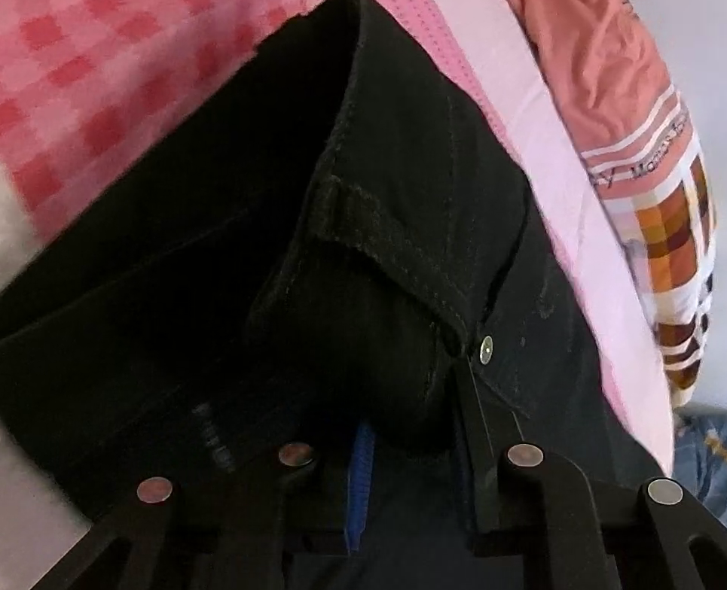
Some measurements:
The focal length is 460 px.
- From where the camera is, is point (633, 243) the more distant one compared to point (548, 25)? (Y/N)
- Y
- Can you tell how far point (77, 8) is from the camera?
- 0.11 meters
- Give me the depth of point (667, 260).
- 0.52 meters
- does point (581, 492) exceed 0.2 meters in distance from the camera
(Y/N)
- N
